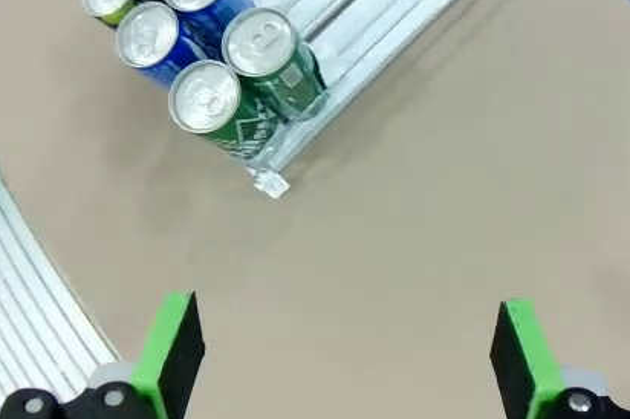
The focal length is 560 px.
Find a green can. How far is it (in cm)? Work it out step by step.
Pixel: (263, 46)
Edge pixels: (251, 85), (298, 37)
Span in the image = sqrt((298 - 251)^2 + (85 - 37)^2) = 67 px
Real span: about 4.7 cm
Depth = focal length * real span / span in the image = 560 * 4.7 / 67 = 39.3 cm
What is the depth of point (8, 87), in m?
0.576
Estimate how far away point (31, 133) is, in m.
0.558
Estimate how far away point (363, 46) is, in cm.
50.1
